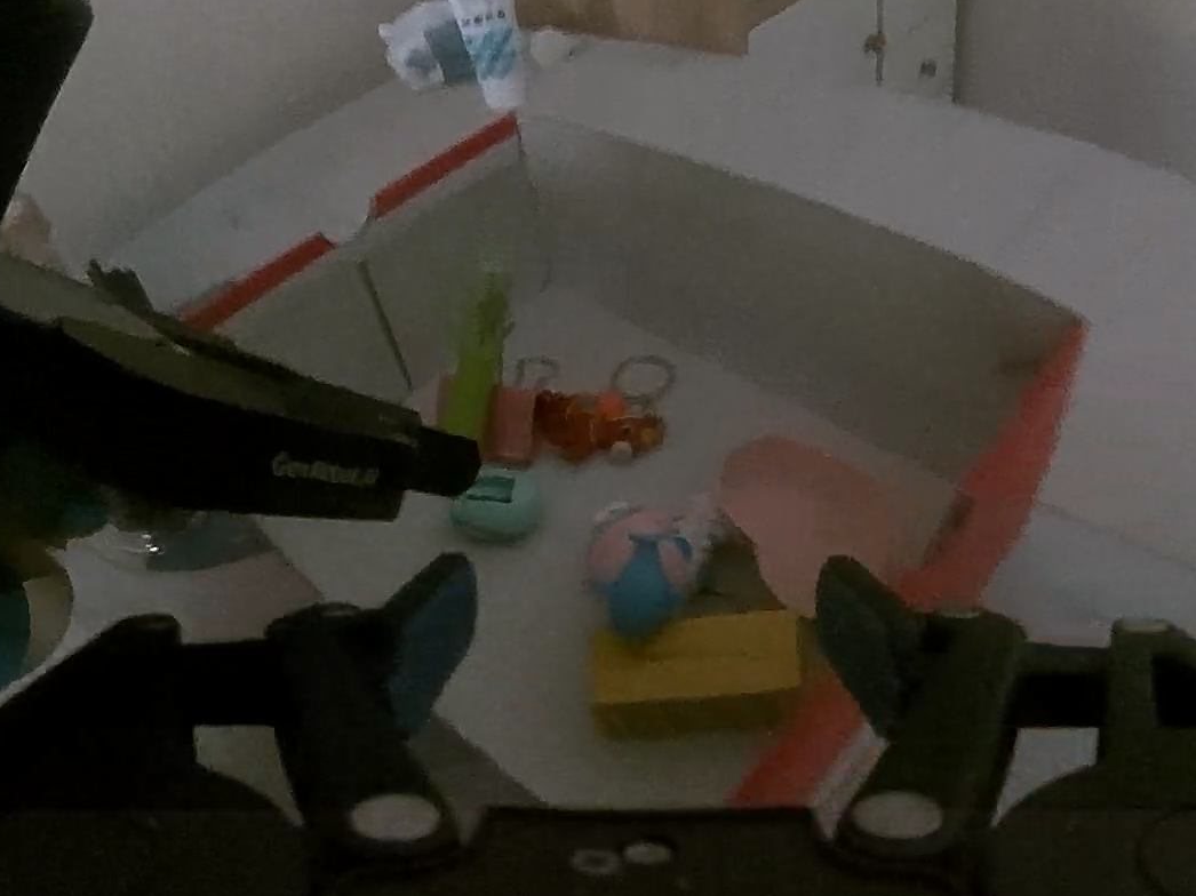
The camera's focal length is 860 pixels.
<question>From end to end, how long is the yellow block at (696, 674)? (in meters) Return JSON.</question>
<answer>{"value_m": 0.067}</answer>
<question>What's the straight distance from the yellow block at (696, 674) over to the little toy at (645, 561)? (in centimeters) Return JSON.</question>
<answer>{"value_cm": 4.0}</answer>
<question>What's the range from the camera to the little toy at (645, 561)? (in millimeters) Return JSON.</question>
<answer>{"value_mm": 270}</answer>
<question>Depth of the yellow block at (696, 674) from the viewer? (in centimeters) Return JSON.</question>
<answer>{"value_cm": 25.9}</answer>
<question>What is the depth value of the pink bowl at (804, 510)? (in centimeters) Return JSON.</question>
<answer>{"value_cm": 29.7}</answer>
